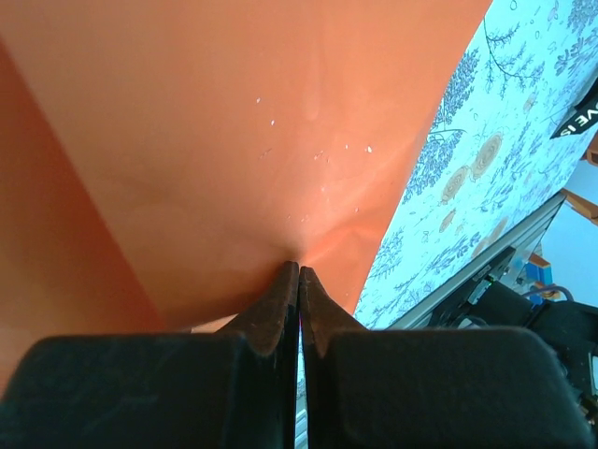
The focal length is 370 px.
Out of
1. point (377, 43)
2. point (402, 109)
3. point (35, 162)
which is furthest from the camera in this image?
point (402, 109)

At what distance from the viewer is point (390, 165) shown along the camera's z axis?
0.577 feet

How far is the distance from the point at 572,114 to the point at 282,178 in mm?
388

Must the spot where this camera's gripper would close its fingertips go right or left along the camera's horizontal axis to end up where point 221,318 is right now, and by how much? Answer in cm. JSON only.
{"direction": "left", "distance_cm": 3.1}

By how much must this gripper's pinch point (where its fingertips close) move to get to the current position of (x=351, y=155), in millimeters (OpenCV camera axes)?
(23, -48, 6)

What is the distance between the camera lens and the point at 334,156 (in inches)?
5.87

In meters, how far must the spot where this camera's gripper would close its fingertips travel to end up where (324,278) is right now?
0.032

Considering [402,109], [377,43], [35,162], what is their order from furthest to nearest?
[402,109], [377,43], [35,162]

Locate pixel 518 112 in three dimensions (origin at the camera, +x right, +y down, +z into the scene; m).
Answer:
(0.165, -0.083, 0.268)

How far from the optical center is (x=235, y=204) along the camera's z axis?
12.8cm

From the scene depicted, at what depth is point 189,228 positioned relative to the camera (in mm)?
121

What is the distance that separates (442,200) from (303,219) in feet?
0.482

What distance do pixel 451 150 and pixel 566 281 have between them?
0.631 metres

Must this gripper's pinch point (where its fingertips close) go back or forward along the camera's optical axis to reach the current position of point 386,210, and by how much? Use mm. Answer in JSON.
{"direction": "forward", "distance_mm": 42}

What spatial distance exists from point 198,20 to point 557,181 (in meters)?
0.575

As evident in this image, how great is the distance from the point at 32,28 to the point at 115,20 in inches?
0.70

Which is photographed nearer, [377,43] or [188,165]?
[188,165]

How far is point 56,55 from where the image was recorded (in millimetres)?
82

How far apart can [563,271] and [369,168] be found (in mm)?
702

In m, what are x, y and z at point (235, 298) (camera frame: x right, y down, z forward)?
(-0.024, 0.030, 0.148)

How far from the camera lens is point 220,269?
0.137 meters

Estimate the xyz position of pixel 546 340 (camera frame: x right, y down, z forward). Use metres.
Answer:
(0.267, 0.122, 0.385)

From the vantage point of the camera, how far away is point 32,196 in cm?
9.1

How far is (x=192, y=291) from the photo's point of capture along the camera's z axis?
0.134 meters

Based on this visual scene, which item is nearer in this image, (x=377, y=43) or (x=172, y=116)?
(x=172, y=116)

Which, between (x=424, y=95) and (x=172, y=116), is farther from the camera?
(x=424, y=95)

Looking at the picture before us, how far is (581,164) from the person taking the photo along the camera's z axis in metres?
0.602
